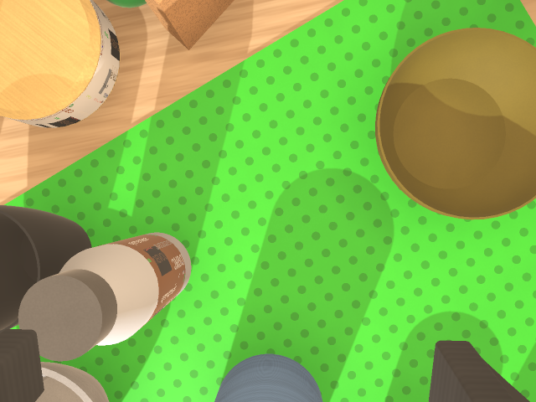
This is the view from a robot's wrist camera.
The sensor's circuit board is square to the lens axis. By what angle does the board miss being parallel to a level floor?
2 degrees.
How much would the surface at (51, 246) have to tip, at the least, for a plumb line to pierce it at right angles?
87 degrees.
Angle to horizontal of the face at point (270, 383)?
90 degrees.
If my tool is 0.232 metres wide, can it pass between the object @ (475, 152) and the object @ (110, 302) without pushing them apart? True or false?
False.
